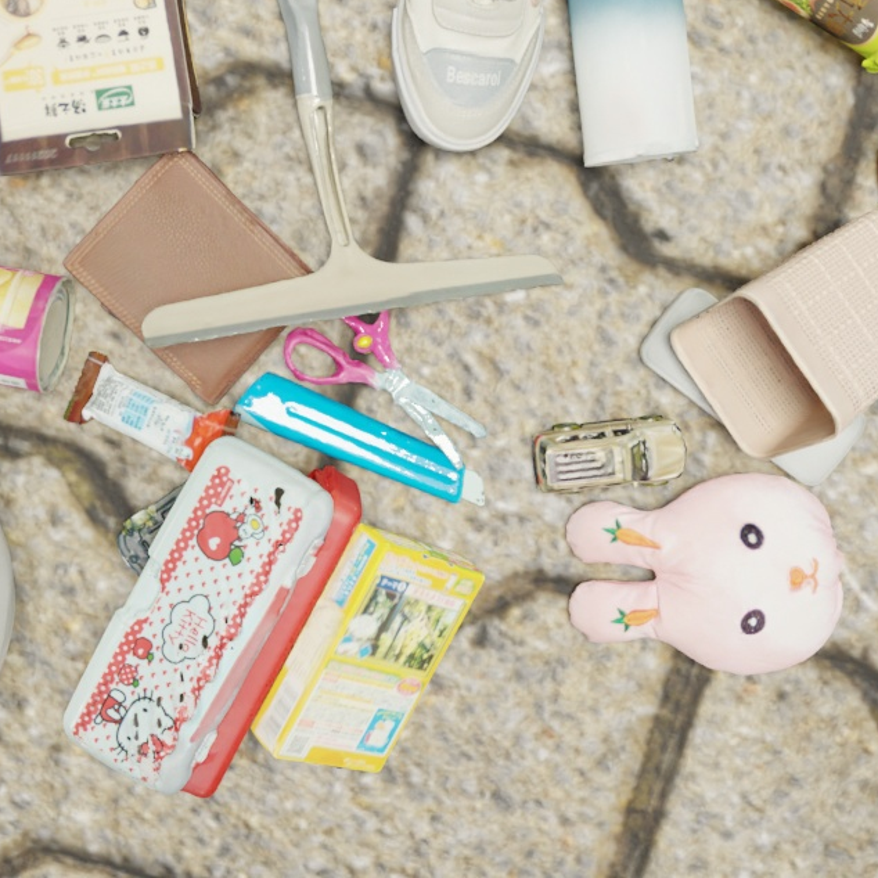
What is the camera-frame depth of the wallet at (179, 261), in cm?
73.9
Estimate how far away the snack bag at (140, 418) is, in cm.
74.1
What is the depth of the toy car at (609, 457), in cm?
74.6
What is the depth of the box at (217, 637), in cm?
72.4
